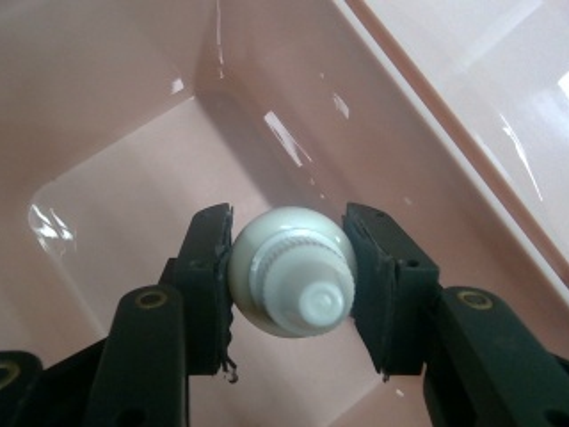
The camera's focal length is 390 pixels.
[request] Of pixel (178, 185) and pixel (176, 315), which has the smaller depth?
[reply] pixel (176, 315)
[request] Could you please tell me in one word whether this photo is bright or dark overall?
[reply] Bright
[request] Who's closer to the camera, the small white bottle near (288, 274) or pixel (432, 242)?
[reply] small white bottle near (288, 274)
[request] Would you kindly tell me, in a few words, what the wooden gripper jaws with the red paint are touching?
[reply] The jaws are black, not red.
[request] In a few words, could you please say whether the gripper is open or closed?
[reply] Closed around an object
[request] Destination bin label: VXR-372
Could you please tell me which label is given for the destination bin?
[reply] The destination bin label is VXR-372.
